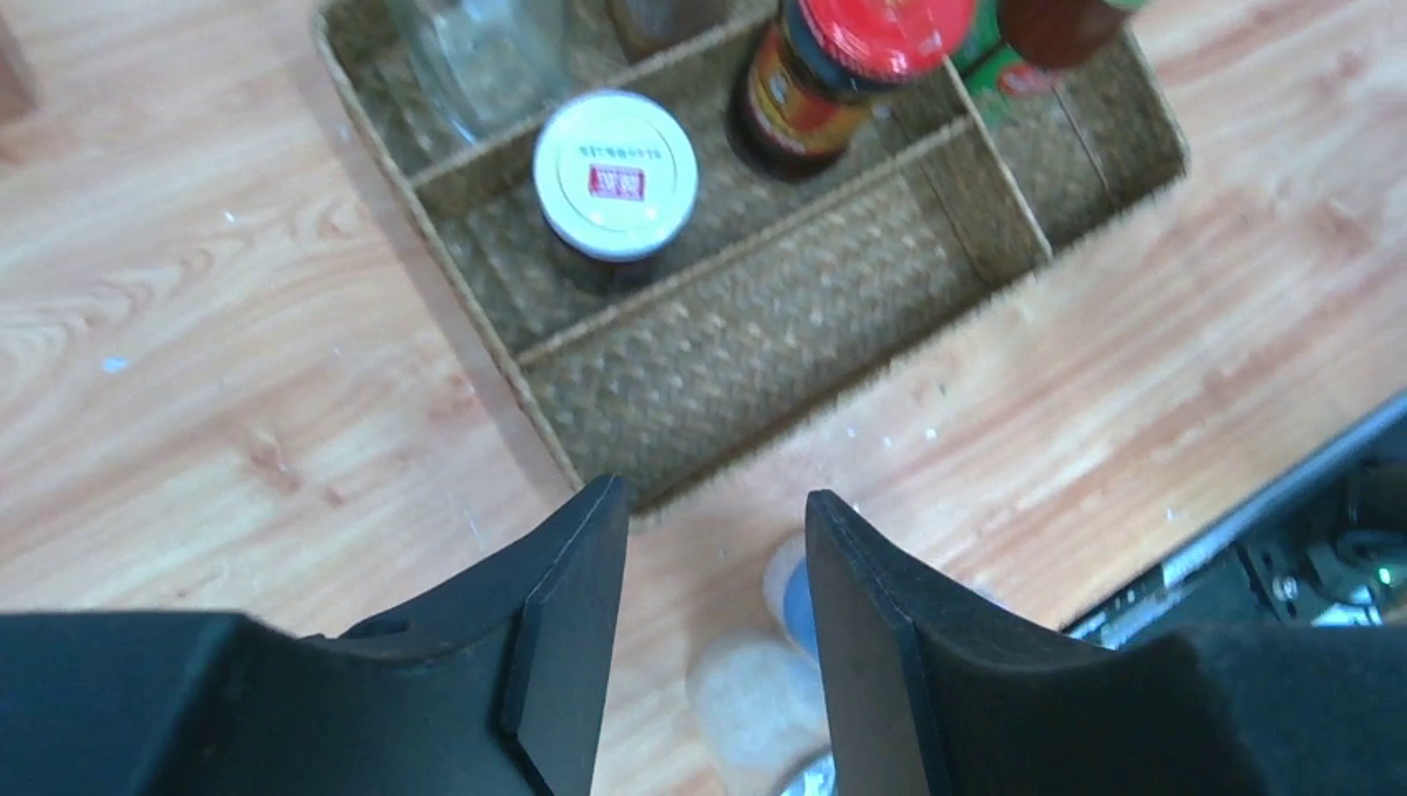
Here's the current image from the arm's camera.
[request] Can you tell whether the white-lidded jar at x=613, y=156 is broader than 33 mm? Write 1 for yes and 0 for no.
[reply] 1
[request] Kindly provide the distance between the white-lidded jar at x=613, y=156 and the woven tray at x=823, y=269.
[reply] Approx. 154 mm
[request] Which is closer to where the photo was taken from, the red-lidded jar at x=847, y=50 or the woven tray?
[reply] The red-lidded jar
